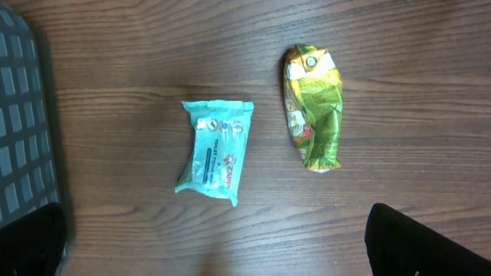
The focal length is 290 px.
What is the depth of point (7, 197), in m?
0.26
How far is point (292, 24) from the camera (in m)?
0.33
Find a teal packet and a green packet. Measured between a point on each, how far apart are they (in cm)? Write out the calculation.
Teal packet: at (220, 117), depth ≈ 34.0 cm
Green packet: at (312, 76), depth ≈ 29.0 cm
Difference across the image ≈ 10.0 cm
Depth difference = 34.0 - 29.0 = 5.0 cm
Straight-line distance = √(difference across the image² + depth difference²) = √(10.0² + 5.0²) = 11.2 cm
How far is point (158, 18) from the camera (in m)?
0.35
